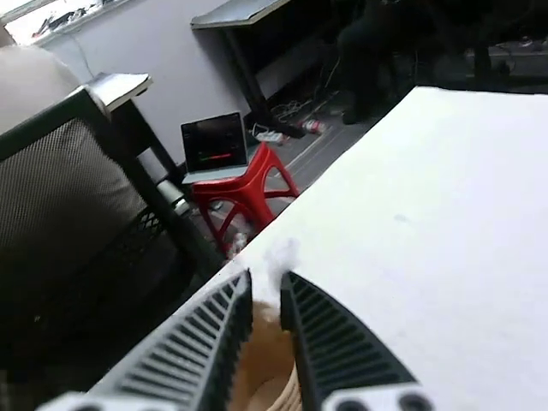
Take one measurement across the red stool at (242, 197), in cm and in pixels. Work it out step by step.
Physical span ≈ 37.3 cm
Edges: (205, 220), (286, 171)
Apparent span = sqrt((286 - 205)^2 + (220 - 171)^2) = 95 px
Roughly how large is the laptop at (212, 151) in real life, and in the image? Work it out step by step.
Physical span ≈ 20.8 cm
Edges: (208, 119), (216, 179)
Apparent span = sqrt((216 - 208)^2 + (179 - 119)^2) = 61 px
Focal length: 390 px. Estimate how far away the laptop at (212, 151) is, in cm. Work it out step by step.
Distance = focal length * physical span / apparent span = 390 * 20.8 / 61 = 133.0 cm
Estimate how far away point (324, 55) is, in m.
2.372
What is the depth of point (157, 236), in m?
0.825
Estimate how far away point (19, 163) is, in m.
0.556
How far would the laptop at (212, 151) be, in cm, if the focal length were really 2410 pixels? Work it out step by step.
Distance = focal length * physical span / apparent span = 2410 * 20.8 / 61 = 821.8 cm
